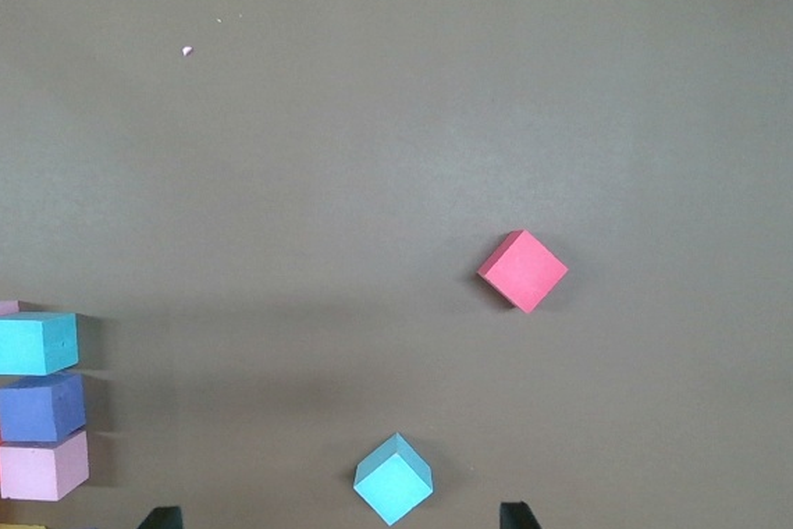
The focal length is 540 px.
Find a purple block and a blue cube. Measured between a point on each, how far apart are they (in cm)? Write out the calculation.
Purple block: at (39, 407), depth ≈ 56.2 cm
Blue cube: at (393, 480), depth ≈ 56.3 cm
Gap in the image plane ≈ 37.9 cm
Depth gap = 56.3 - 56.2 = 0.1 cm
Distance = sqrt(gap in the image plane^2 + depth gap^2) = sqrt(37.9^2 + 0.1^2) = 37.9 cm
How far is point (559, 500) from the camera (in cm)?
61.9
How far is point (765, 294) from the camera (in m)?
0.577
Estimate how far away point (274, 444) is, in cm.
62.3
